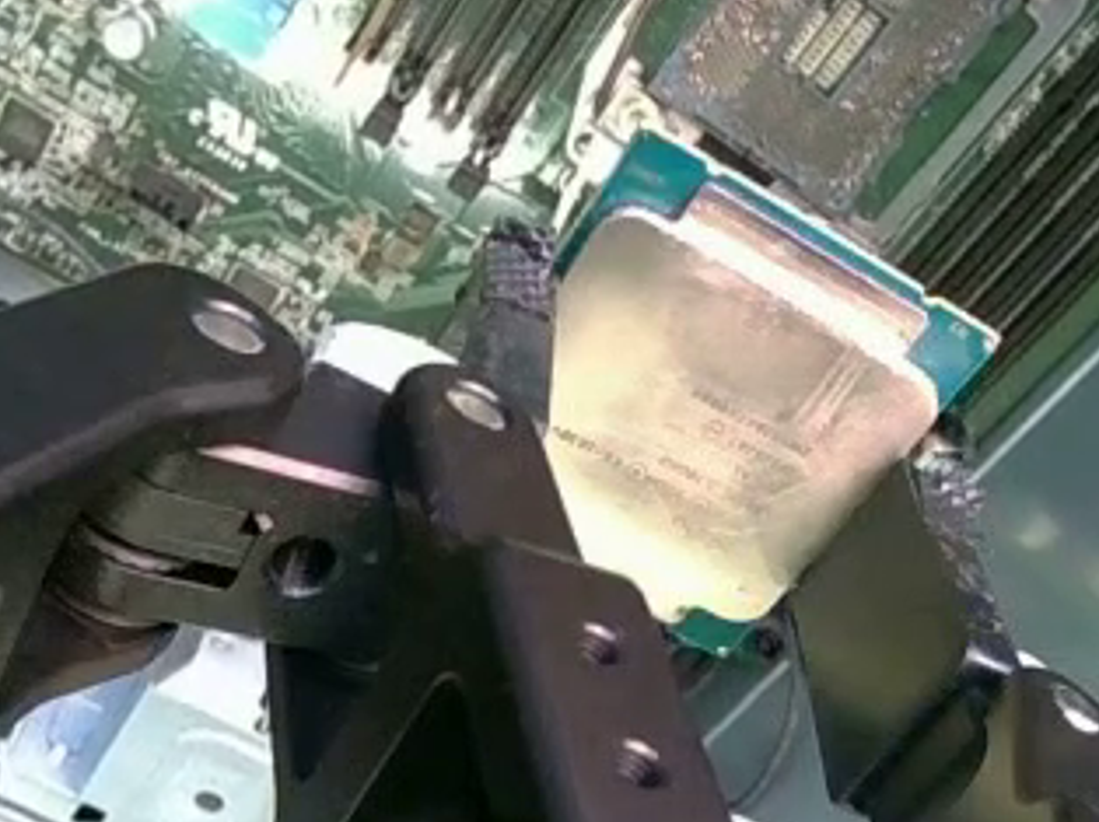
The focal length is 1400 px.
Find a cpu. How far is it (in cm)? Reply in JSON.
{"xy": [743, 383], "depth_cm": 14.4}
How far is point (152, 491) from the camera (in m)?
0.099
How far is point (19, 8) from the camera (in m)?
0.284
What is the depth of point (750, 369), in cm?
14.3
